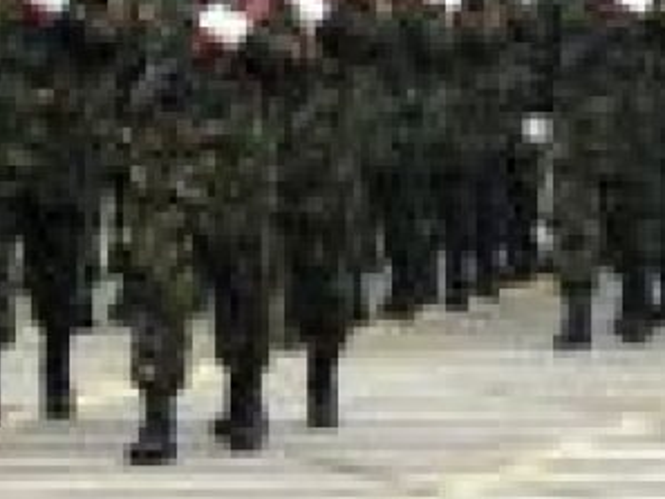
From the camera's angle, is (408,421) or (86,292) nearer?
(408,421)

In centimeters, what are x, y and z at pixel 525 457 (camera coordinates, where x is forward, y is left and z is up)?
(1974, -68, -73)

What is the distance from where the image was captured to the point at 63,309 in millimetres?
20860

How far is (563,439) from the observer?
20.6m

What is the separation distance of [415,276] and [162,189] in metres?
8.97

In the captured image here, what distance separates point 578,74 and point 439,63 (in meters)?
1.60

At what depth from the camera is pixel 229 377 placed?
19.8 m

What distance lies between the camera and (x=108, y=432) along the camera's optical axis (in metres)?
20.3

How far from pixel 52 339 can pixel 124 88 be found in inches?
41.9

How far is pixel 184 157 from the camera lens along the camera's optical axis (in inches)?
757

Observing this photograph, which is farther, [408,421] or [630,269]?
[630,269]

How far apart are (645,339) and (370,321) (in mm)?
1640

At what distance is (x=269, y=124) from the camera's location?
19603mm

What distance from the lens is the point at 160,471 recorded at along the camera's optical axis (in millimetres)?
18920

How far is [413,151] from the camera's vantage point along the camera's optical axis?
2758 centimetres

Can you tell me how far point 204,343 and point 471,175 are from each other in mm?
3834

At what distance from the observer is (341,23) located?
72.4ft

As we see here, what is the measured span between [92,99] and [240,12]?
1892 mm

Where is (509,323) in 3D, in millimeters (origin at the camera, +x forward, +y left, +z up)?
(27521, -866, -362)

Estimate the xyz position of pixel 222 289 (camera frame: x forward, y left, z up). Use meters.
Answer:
(19.54, 0.38, -0.14)
